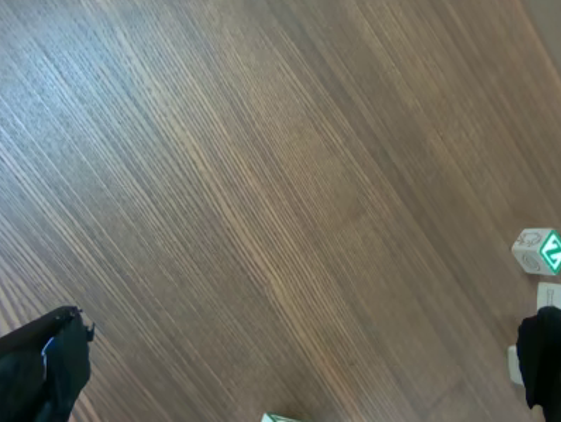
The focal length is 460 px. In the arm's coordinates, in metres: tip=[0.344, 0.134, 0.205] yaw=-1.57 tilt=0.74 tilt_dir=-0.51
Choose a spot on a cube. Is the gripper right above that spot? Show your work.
Cube: pixel (539, 247)
Spot straight below the gripper: (169, 272)
Gap right in the image ≈ 0.299 m
Gap up in the image ≈ 0.019 m
Image right, in the arm's axes = (cos(yaw), sin(yaw)) = (cos(-1.57), sin(-1.57)) = (0.001, -1.000)
Image up, in the arm's axes = (-sin(yaw), cos(yaw)) = (1.000, 0.001)
Move = gap right × image right + gap up × image up = 0.299 × (0.001, -1.000) + 0.019 × (1.000, 0.001) = (0.019, -0.299) m
New position = tip + move = (0.344, 0.134) + (0.019, -0.299) = (0.363, -0.165) m
Distance to move = √(0.019² + (-0.299)²) = 0.300 m
Lined up (within 0.02 m)? 0.300 ≥ 0.02, so no
